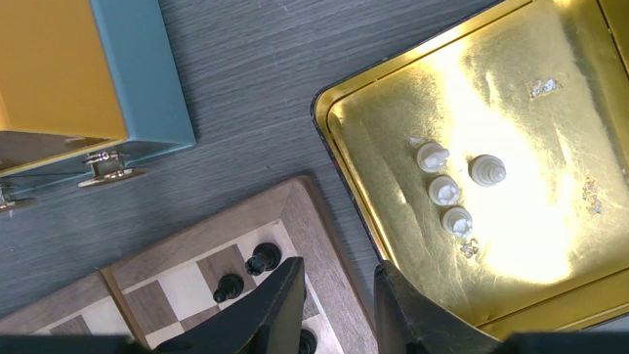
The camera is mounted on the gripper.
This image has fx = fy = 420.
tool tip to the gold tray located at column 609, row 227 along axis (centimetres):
7.6
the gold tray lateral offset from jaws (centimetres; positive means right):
16.4
